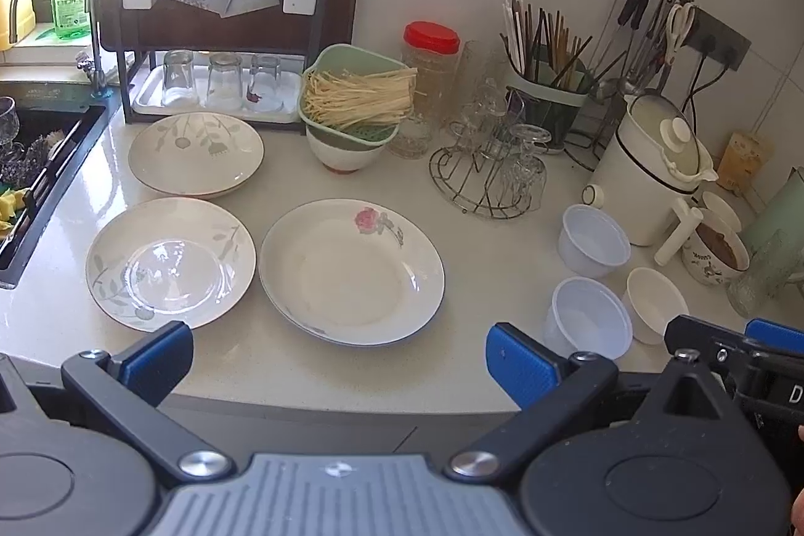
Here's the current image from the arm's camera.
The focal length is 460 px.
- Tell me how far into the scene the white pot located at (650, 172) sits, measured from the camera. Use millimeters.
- Estimated at 567 mm.
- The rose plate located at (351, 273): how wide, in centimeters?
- My estimate is 20.2 cm.
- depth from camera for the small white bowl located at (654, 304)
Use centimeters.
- I'd estimate 54.8 cm.
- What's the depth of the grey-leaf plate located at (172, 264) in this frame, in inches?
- Close to 19.2 in.
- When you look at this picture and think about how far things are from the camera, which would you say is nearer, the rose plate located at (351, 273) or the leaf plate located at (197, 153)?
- Pretty sure it's the rose plate.
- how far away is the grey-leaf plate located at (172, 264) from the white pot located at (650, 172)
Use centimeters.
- Estimated: 65.9 cm.
